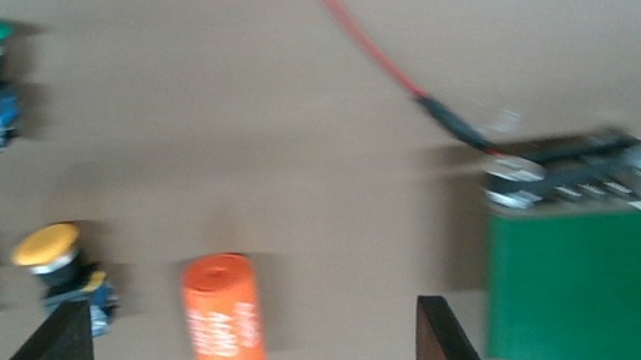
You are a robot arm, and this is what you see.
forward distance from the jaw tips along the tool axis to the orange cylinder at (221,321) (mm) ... 183
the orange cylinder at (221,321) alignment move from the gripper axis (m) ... left: 0.036; down: 0.096
